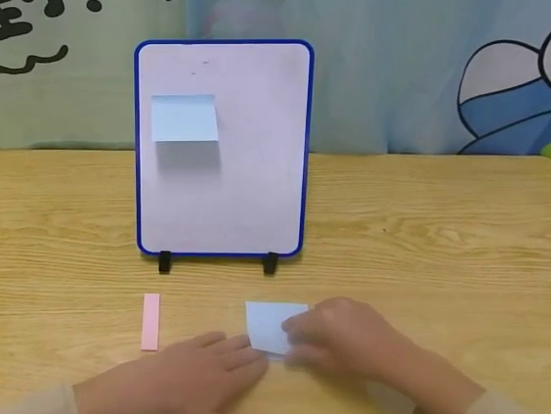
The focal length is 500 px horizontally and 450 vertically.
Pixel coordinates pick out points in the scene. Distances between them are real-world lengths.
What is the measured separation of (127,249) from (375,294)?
325mm

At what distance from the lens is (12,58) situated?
589 millimetres

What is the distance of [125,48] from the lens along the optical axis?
627 mm

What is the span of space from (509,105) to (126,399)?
2.275 feet

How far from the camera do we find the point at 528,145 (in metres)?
0.882

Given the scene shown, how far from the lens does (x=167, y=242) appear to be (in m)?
0.638

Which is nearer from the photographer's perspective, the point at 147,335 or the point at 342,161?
the point at 147,335

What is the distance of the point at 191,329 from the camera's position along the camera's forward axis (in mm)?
617

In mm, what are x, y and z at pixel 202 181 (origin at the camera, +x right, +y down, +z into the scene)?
(-92, -35, 620)

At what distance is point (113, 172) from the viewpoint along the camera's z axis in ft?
2.472

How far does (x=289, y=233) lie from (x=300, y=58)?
241 millimetres

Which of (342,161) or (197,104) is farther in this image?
(342,161)

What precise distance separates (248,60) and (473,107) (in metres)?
0.397

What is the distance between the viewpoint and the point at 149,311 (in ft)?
2.021

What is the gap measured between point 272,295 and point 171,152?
238 mm

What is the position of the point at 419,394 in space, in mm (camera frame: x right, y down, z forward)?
(122, 181, 502)

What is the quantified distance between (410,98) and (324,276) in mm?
312

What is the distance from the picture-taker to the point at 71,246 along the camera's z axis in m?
0.656

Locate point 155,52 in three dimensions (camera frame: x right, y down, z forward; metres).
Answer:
(-0.139, -0.203, 0.560)

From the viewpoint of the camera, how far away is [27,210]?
678 mm
